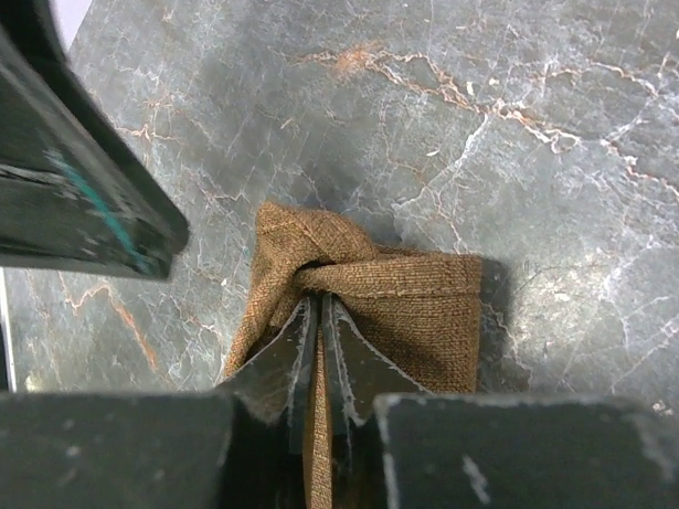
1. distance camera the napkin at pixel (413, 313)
13.0 cm
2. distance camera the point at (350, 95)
17.5 cm
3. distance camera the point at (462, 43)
14.8 cm
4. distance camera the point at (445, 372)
12.8 cm
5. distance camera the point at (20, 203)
12.0 cm
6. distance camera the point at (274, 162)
19.6 cm
